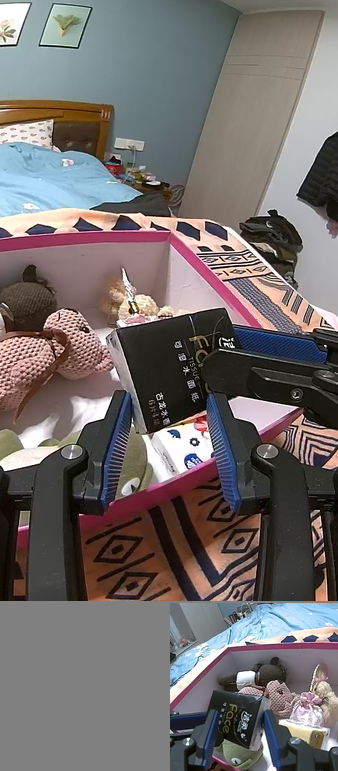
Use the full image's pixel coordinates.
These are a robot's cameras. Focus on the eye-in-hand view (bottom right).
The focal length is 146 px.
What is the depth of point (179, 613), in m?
2.258
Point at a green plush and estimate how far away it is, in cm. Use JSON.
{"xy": [241, 754], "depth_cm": 18.7}
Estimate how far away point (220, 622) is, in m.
2.858
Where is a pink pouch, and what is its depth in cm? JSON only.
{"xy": [307, 711], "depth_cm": 20.5}
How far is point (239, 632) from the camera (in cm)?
119.4
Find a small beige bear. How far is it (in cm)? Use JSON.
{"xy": [328, 700], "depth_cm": 19.1}
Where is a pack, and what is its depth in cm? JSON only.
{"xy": [238, 716], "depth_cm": 12.4}
